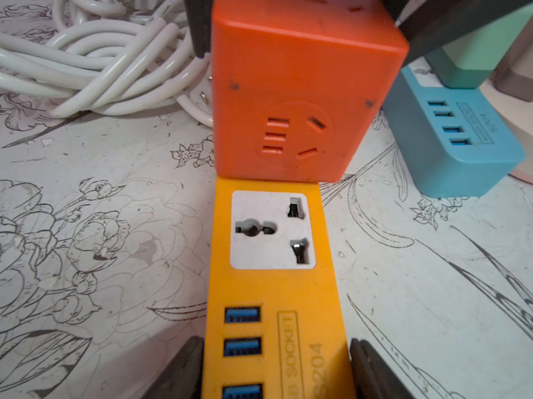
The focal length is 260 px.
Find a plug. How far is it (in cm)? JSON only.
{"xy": [303, 87], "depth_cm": 7.8}
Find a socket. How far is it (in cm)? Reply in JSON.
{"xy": [273, 299], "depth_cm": 8.4}
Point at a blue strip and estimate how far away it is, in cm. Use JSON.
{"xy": [453, 144], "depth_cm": 14.5}
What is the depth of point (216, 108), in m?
0.082
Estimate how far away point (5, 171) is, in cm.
14.8
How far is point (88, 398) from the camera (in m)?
0.100
